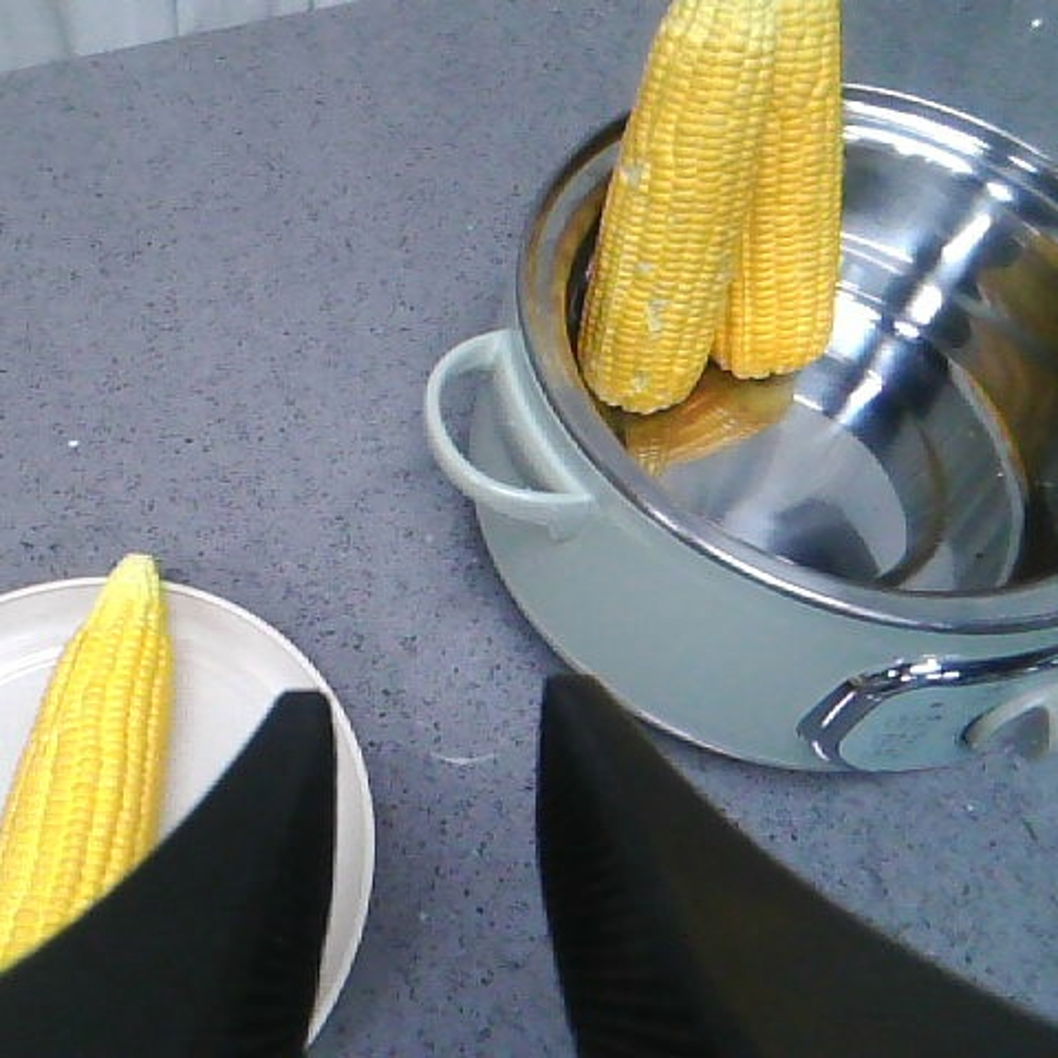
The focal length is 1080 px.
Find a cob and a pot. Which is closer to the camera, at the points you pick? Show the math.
Cob: at (78, 821), depth ≈ 32.6 cm
Pot: at (867, 530), depth ≈ 43.9 cm
Comparison: 32.6 < 43.9
Closer: cob
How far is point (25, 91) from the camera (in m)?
0.590
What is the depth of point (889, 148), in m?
0.429
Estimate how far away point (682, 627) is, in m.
0.341
